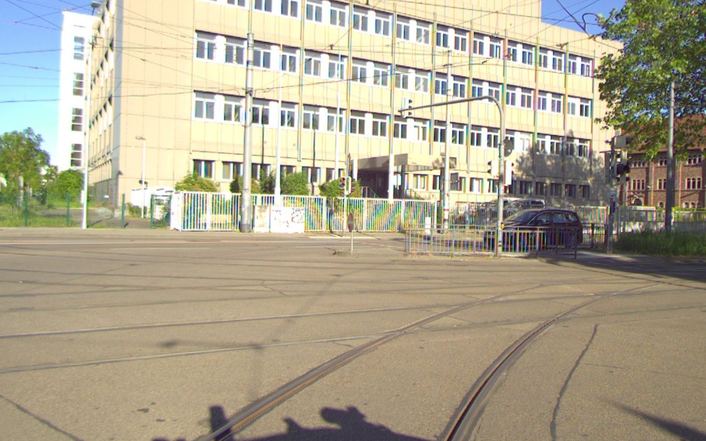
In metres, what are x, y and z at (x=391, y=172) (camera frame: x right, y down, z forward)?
(3.75, -4.53, 55.72)

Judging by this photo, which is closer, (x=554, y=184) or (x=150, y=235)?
(x=150, y=235)

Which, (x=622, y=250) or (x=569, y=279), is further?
(x=622, y=250)

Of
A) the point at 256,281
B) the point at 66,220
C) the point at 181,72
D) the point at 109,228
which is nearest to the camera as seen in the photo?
the point at 256,281

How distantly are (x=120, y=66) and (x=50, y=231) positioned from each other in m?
24.4

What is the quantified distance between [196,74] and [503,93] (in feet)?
107

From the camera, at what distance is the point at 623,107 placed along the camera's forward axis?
25.5 meters

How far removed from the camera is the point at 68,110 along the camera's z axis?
7767cm

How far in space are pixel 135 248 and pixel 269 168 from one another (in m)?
29.0

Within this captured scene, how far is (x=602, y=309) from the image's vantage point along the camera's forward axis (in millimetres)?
8804

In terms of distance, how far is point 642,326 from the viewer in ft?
25.3

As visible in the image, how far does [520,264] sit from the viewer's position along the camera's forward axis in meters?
15.6

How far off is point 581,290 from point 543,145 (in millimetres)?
57437

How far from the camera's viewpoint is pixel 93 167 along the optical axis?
2395 inches

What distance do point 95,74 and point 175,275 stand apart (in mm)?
59569

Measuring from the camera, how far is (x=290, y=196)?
1485 inches

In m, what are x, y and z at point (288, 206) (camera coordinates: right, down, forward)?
(-3.47, -0.75, 31.25)

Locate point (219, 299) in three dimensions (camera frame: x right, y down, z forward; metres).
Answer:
(-1.95, 1.12, 8.53)

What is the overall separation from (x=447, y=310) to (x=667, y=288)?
5.90 m

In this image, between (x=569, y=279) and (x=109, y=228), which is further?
(x=109, y=228)

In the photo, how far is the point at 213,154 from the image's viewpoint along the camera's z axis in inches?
1841

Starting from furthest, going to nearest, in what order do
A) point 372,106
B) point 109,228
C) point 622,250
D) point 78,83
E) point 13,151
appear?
point 78,83, point 372,106, point 13,151, point 109,228, point 622,250

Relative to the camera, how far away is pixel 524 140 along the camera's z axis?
210ft
